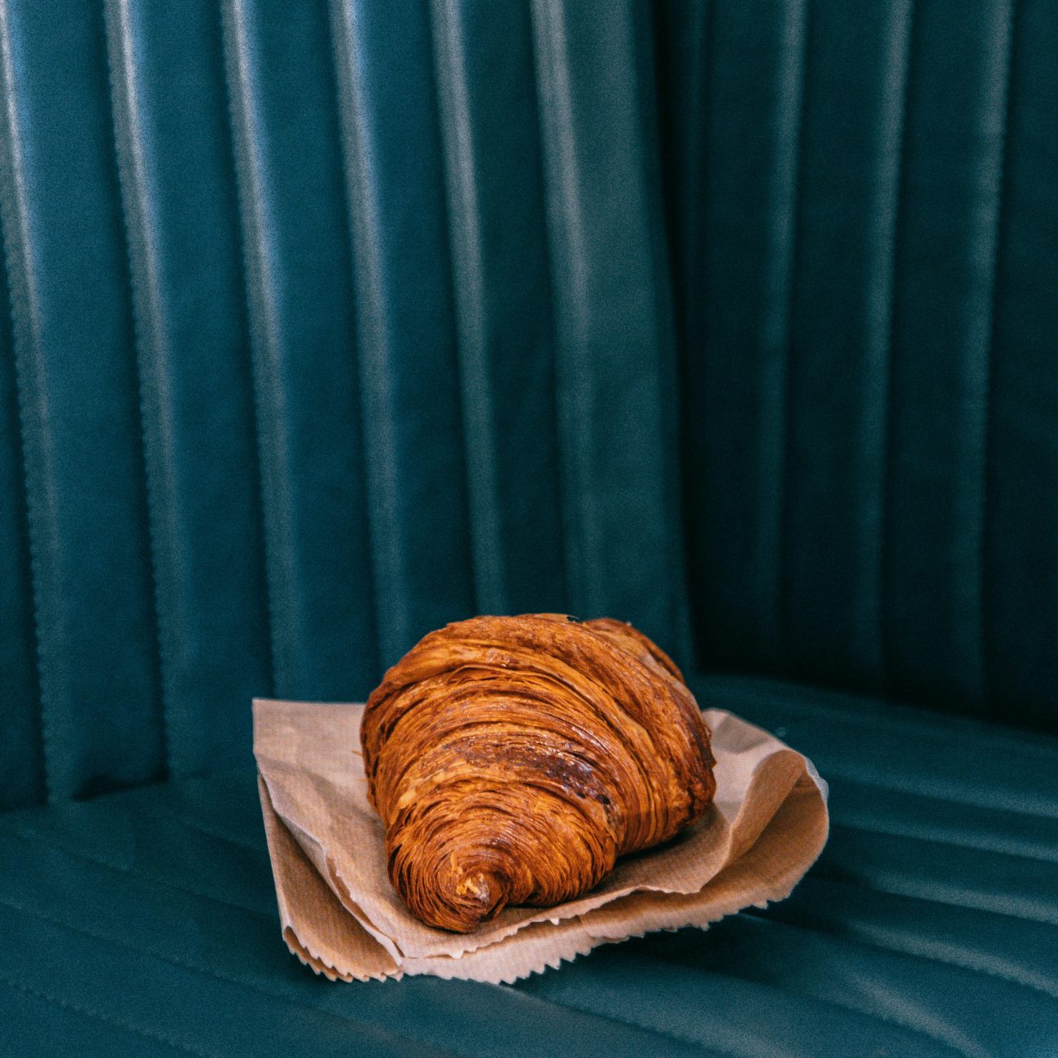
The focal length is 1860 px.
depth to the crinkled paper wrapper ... 0.60 metres
